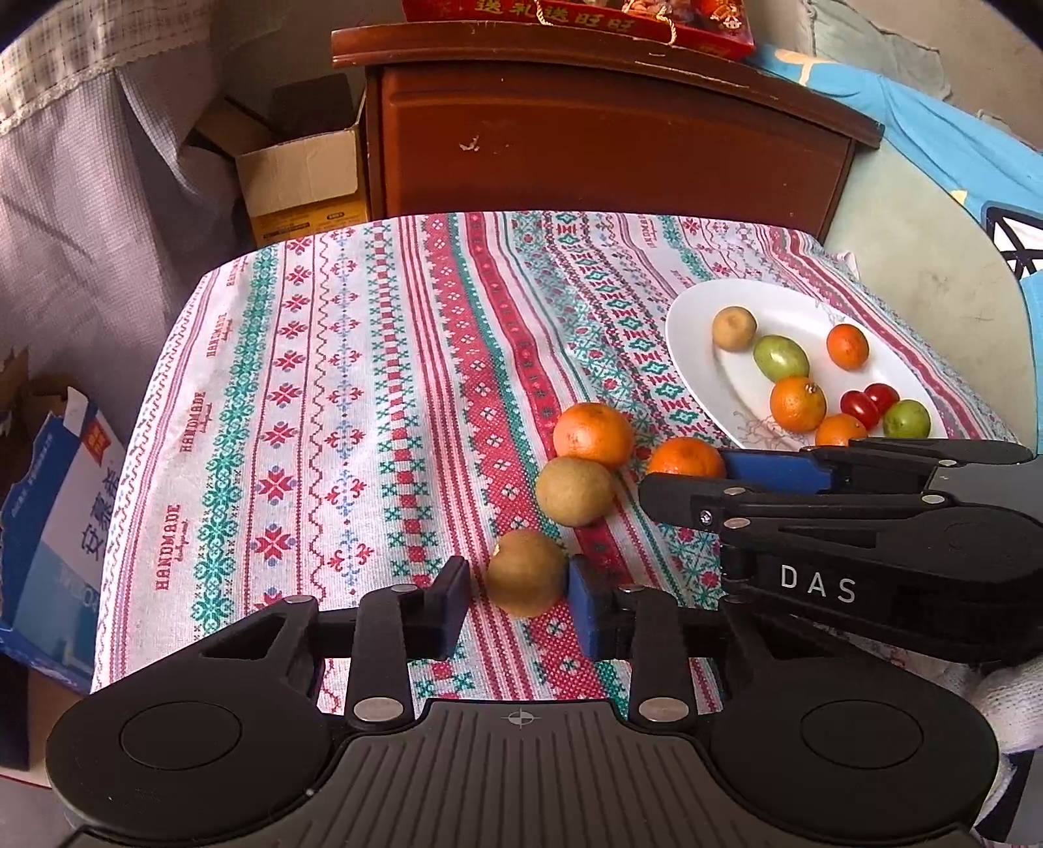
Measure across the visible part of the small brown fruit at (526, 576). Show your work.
Actual size ≈ 2.9 cm
Edges: (516, 616), (538, 532)
Size in pixels = sqrt((538 - 516)^2 + (616 - 532)^2) = 87 px
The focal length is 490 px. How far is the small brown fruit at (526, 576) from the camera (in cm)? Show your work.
Distance = focal length * actual size / size in pixels = 490 * 2.9 / 87 = 16.3 cm
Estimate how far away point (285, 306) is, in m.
0.27
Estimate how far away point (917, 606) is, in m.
0.07
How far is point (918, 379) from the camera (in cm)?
28.1
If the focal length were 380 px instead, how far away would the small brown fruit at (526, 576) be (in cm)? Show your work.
Distance = focal length * actual size / size in pixels = 380 * 2.9 / 87 = 12.7 cm
